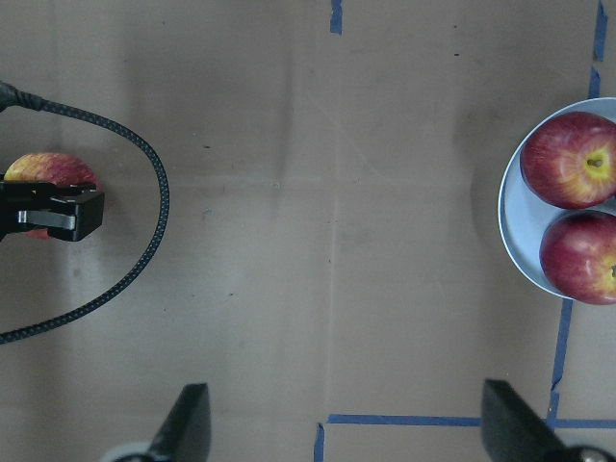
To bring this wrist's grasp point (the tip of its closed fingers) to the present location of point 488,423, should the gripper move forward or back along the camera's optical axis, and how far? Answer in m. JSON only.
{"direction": "back", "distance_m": 0.021}

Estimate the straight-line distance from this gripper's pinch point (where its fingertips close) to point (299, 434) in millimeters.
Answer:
331

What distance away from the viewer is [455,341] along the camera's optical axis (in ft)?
1.442

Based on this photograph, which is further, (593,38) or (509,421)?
(593,38)

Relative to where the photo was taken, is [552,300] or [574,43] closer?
[574,43]

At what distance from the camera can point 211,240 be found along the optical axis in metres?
0.422

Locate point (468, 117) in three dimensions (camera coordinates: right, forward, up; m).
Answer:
(0.144, 0.404, 0.104)

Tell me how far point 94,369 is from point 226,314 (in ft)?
0.473

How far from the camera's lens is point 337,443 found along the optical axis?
457 mm

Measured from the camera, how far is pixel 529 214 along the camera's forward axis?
0.410 meters

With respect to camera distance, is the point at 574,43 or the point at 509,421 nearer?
the point at 509,421

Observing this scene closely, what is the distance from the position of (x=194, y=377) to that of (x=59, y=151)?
0.820ft

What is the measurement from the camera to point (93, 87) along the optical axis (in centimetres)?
39.8

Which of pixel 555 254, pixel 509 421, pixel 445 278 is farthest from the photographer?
pixel 445 278

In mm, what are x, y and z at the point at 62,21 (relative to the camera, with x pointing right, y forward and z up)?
(-216, 389, 185)

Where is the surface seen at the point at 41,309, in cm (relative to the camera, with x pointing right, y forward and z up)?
(-25.9, 43.2, -7.5)

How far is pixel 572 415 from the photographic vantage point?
1.487ft

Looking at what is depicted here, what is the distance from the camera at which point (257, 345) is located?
439 mm

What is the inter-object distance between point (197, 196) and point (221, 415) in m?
0.222

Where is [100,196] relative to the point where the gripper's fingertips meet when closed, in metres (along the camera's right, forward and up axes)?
(-0.170, 0.178, 0.085)

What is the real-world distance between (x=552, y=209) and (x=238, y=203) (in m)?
0.289

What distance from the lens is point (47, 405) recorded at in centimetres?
44.8

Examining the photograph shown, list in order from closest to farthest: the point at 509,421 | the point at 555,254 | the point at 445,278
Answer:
1. the point at 509,421
2. the point at 555,254
3. the point at 445,278

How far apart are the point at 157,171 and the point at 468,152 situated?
11.24 inches

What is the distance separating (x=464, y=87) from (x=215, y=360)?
0.348 m

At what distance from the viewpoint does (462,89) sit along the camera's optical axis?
0.400 meters

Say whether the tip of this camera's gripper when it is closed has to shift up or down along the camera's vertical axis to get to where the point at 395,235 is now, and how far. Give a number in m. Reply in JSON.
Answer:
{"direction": "up", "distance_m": 0.055}
